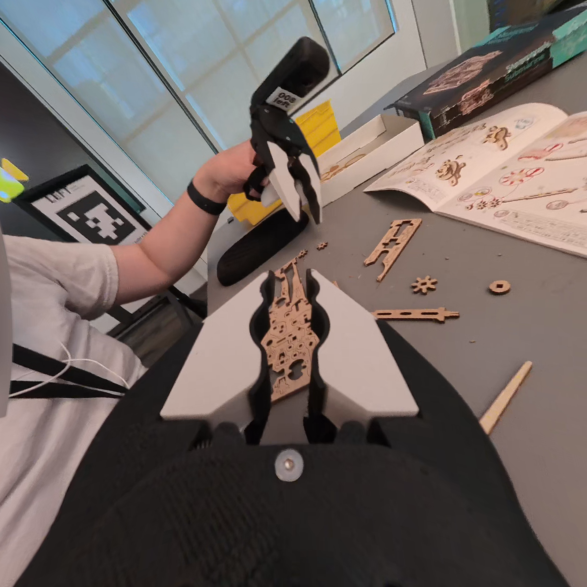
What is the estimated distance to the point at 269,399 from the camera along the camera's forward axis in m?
0.08

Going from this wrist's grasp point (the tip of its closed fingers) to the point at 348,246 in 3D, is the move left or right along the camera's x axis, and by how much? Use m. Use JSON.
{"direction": "right", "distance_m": 0.066}

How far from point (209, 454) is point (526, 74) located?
486 millimetres

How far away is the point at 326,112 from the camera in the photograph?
0.49 m

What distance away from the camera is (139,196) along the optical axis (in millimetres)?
2507

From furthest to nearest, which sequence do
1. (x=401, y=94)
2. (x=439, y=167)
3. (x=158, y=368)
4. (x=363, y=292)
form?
1. (x=401, y=94)
2. (x=439, y=167)
3. (x=363, y=292)
4. (x=158, y=368)

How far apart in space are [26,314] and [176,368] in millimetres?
331

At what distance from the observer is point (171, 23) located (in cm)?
213.5

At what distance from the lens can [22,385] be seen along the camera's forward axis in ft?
0.74

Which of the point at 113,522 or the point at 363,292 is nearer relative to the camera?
the point at 113,522

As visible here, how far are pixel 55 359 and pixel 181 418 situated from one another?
0.29 metres

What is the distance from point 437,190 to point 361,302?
14.0 centimetres

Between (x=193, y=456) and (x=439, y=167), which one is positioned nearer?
(x=193, y=456)

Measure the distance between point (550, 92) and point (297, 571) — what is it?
1.465ft

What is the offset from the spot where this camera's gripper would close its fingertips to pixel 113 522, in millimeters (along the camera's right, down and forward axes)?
(-30, 53, -110)

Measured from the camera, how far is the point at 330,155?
51.6 cm

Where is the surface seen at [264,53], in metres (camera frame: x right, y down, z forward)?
(-0.278, -2.341, 2.398)

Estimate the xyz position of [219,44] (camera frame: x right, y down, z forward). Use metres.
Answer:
(-0.689, -2.307, 2.279)

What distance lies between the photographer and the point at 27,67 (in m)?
1.95

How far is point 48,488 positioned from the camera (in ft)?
0.69

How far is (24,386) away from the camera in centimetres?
22.7

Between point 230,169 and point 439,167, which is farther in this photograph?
point 230,169

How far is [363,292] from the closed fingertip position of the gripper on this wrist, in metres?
0.09

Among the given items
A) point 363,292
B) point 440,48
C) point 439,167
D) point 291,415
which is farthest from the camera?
point 440,48

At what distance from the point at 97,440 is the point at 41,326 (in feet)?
1.06

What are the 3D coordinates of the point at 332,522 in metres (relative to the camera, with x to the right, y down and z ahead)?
(0.007, 0.040, 0.043)

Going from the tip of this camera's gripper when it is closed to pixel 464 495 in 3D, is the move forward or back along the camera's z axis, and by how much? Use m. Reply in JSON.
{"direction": "back", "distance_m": 0.104}
